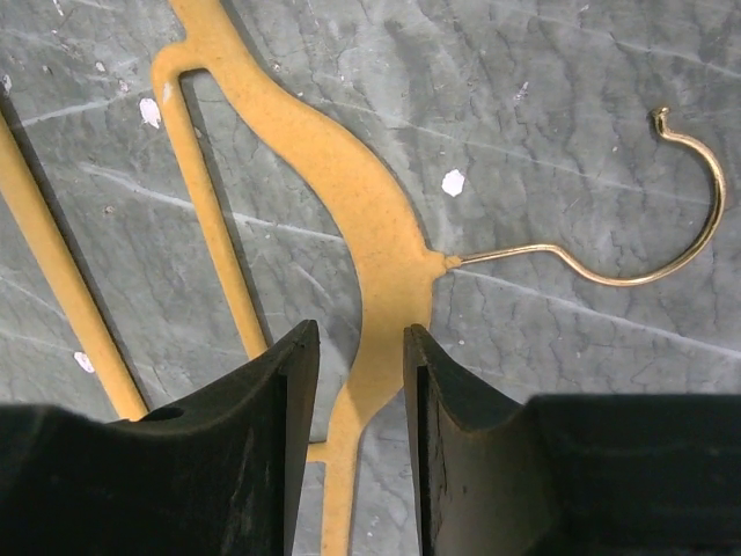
What is the forward (approach-axis) distance from the jaw tips to the curved hook? -> Approx. 1.1 in
Sideways, where's the curved hook compared to the fingertips? -> 3.1 in to the right
